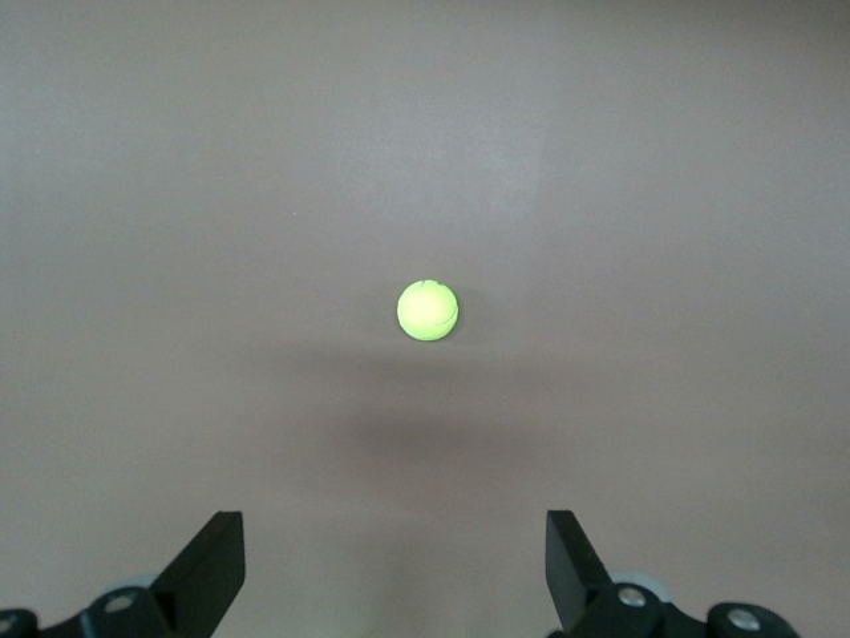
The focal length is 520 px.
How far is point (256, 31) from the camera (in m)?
0.554
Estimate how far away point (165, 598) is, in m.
0.114
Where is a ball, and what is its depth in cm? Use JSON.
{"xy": [428, 311], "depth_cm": 54.4}
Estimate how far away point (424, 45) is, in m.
0.549
